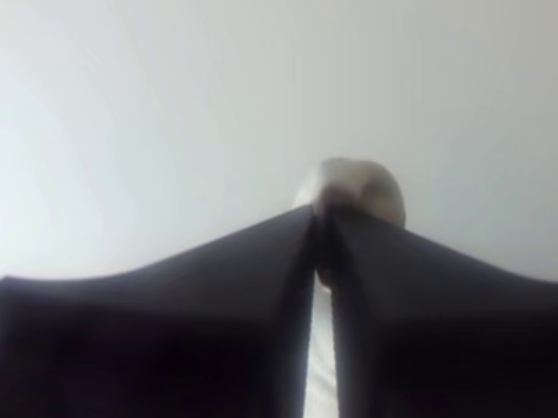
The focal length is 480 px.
### Tell me the distance from the viewpoint to the pale wall near column 284, row 25. A rough figure will do.
approx. 53 cm

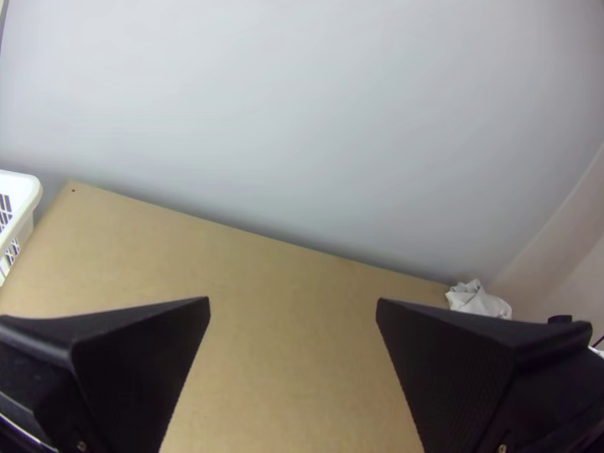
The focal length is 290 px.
### Tell me the distance from the viewpoint to point column 200, row 229. A rough figure will do.
approx. 50 cm

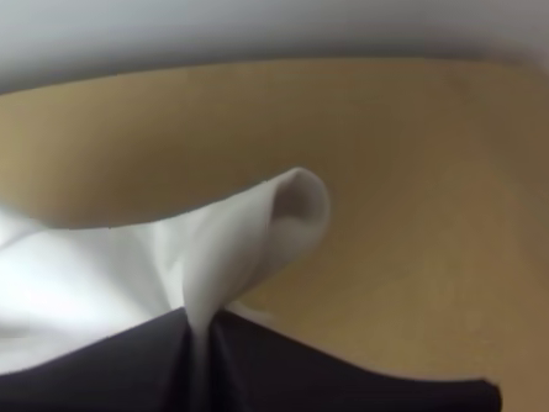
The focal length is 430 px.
### Tell me the distance from the viewpoint to point column 127, row 45. A rough figure will do.
approx. 45 cm

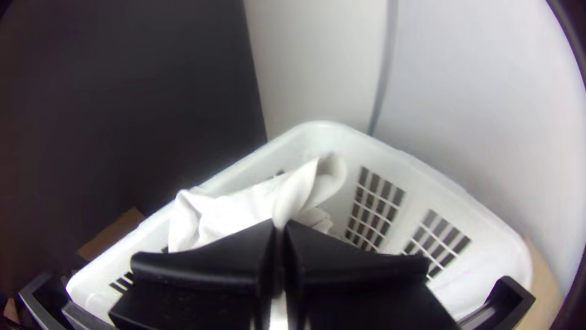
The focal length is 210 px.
### Tell me the distance from the viewpoint to point column 381, row 117. A rough figure will do.
approx. 47 cm

